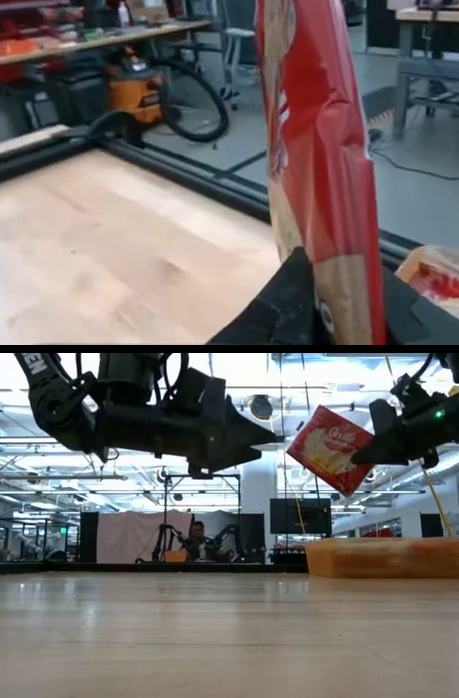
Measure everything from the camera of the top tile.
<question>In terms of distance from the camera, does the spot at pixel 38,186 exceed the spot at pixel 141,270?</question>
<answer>yes</answer>
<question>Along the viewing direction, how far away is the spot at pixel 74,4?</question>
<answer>I'd estimate 3.60 m.</answer>
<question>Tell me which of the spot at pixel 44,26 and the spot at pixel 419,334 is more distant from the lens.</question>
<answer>I'd go with the spot at pixel 44,26.</answer>
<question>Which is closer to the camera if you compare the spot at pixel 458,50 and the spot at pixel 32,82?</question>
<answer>That's the spot at pixel 458,50.</answer>
